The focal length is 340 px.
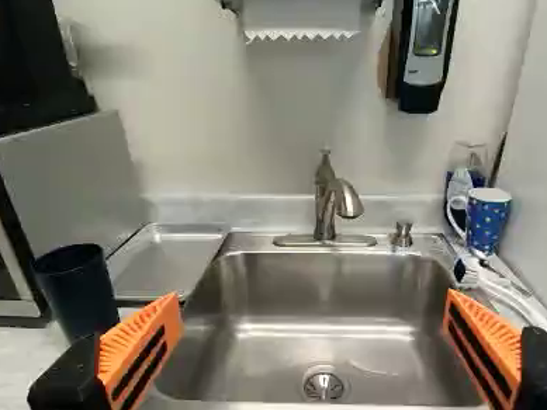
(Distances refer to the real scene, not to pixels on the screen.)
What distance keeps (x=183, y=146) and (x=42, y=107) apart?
317 mm

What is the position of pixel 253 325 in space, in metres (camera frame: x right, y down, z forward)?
(-0.048, 0.307, 0.846)

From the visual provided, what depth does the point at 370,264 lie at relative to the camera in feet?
2.586

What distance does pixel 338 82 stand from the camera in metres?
0.800

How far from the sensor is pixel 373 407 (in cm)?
41.9

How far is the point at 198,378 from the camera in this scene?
655 mm

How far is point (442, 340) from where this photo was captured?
664mm

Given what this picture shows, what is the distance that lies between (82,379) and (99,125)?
2.439 ft

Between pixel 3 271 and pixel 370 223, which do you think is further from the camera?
pixel 370 223

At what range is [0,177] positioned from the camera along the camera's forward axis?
53.4 centimetres

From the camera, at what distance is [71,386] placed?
11.2cm

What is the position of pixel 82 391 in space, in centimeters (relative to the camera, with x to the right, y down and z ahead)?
(-6.2, 6.1, 11.3)

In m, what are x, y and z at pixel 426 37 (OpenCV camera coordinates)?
(0.304, -0.332, 0.653)

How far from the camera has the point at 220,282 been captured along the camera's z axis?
785 millimetres

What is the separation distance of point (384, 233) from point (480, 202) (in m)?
0.245

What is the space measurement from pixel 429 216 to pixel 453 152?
17.7 centimetres

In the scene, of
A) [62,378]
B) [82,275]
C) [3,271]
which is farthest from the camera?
[3,271]

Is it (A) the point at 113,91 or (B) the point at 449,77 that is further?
(A) the point at 113,91

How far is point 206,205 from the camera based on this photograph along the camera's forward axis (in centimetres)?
94.0

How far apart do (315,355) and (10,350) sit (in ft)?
1.905

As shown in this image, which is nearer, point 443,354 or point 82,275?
point 82,275

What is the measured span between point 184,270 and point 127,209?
0.217 m

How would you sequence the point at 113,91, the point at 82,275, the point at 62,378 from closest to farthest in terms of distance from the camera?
1. the point at 62,378
2. the point at 82,275
3. the point at 113,91
